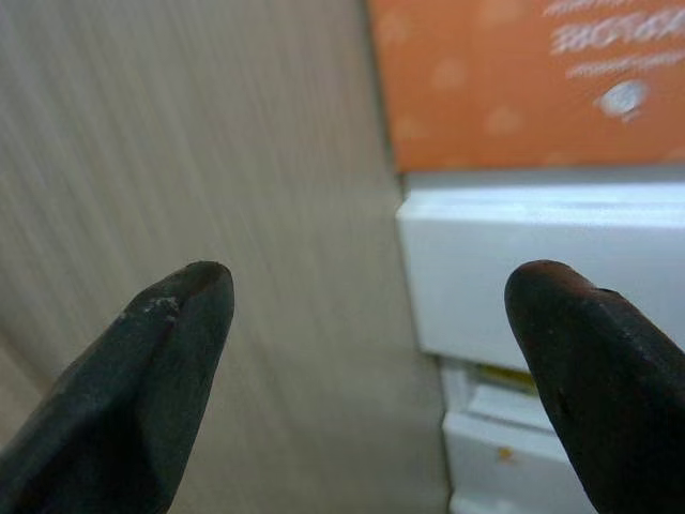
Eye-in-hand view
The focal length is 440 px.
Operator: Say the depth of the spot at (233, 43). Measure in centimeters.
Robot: 17.4 centimeters.
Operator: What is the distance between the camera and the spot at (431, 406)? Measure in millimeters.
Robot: 458 millimeters.
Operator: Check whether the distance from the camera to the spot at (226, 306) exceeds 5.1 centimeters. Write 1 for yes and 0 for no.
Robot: 1
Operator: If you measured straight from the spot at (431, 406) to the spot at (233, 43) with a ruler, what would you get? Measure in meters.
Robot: 0.398 meters.
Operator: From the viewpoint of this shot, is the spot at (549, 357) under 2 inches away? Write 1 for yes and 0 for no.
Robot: 0
